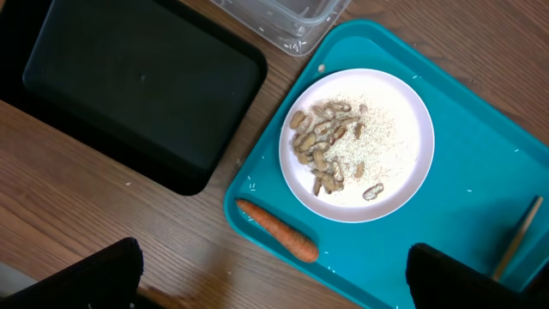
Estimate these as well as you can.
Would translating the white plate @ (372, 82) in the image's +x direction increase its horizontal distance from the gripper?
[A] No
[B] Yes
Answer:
B
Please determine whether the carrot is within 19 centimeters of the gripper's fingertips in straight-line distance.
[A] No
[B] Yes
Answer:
A
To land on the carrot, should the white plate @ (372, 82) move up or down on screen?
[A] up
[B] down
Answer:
B
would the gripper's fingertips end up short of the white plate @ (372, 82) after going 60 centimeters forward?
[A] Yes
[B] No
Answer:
B
